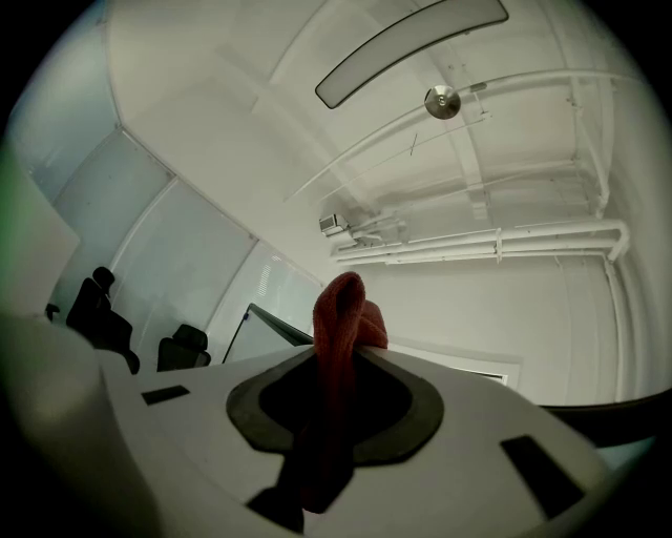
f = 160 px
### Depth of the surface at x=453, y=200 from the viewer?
approx. 1.79 m

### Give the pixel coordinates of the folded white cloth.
folded white cloth not found

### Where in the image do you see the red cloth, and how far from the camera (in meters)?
x=338, y=348, 0.09 m

